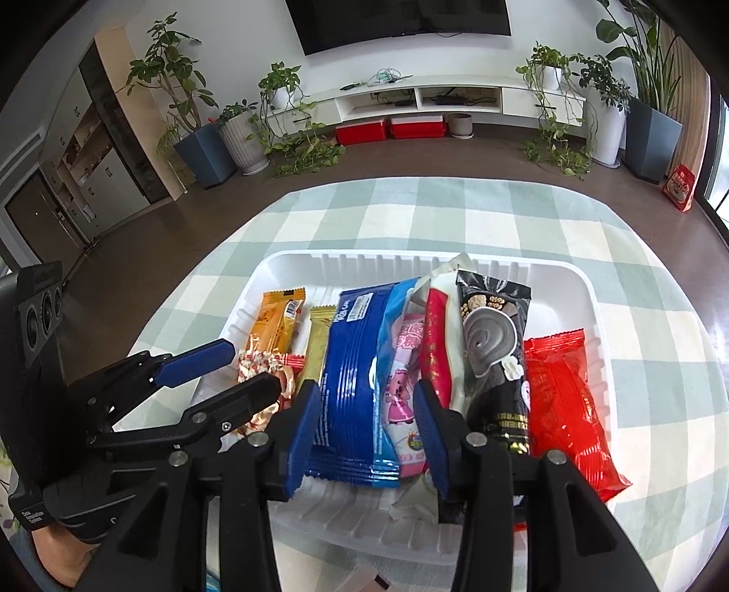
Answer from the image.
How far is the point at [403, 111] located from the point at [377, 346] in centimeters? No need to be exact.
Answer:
About 179 cm.
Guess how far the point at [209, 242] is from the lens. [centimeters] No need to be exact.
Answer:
About 140 cm.
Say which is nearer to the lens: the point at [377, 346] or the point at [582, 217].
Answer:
The point at [377, 346].
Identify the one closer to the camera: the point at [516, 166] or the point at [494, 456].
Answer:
The point at [494, 456].
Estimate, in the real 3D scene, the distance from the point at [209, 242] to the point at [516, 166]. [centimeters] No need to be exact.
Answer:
About 175 cm.
